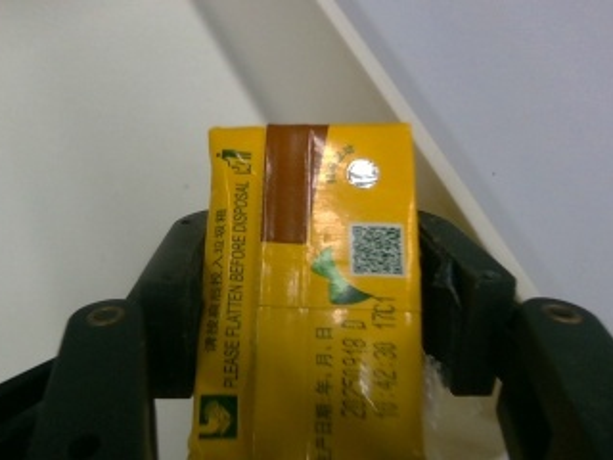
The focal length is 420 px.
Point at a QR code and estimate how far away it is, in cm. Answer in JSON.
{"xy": [376, 238], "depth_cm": 8.0}
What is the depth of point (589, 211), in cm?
18.3
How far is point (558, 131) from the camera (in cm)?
19.4
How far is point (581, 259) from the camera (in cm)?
17.8
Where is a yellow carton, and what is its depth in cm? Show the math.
Position in the image: (309, 390)
Edges: (205, 292), (418, 292)
Apparent span = 418 − 205 = 213 px
Real span ≈ 4.0 cm
Distance = focal length × real span ÷ apparent span = 420 × 4.0 ÷ 213 = 7.9 cm
